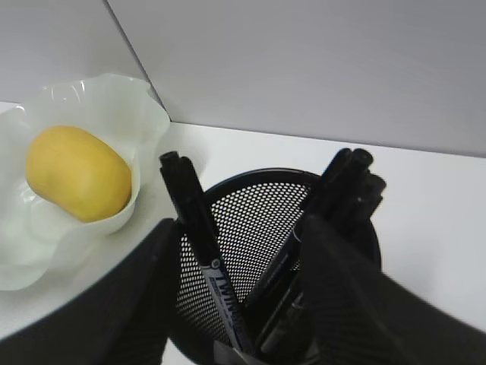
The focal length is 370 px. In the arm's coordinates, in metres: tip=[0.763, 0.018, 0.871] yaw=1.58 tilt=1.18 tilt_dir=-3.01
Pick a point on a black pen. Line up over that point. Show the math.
Black pen: at (199, 229)
Where the gripper would land: (266, 293)
Error right in the picture ≈ -0.011 m
Error up in the picture ≈ 0.003 m
Picture right, in the arm's axes = (cos(yaw), sin(yaw)) = (cos(1.58), sin(1.58)) = (-0.009, 1.000)
Picture up, in the arm's axes = (-sin(yaw), cos(yaw)) = (-1.000, -0.009)
Move = error right × picture right + error up × picture up = -0.011 × (-0.009, 1.000) + 0.003 × (-1.000, -0.009) = (-0.003, -0.011) m
Target = tip + move = (0.763, 0.018) + (-0.003, -0.011) = (0.760, 0.007) m
Length of the move = √((-0.003)² + (-0.011)²) = 0.011 m
Lined up already (within 0.02 m)? 0.011 < 0.02, so yes
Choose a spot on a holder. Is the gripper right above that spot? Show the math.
Holder: at (258, 206)
Where the gripper would land: (266, 293)
Error right in the picture ≈ 0.000 m
Error up in the picture ≈ 0.037 m
Picture right, in the arm's axes = (cos(yaw), sin(yaw)) = (cos(1.58), sin(1.58)) = (-0.009, 1.000)
Picture up, in the arm's axes = (-sin(yaw), cos(yaw)) = (-1.000, -0.009)
Move = error right × picture right + error up × picture up = 0.000 × (-0.009, 1.000) + 0.037 × (-1.000, -0.009) = (-0.037, 0.000) m
Target = tip + move = (0.763, 0.018) + (-0.037, 0.000) = (0.726, 0.018) m
Length of the move = √((-0.037)² + 0.000²) = 0.037 m
Lined up (within 0.02 m)? 0.037 ≥ 0.02, so no
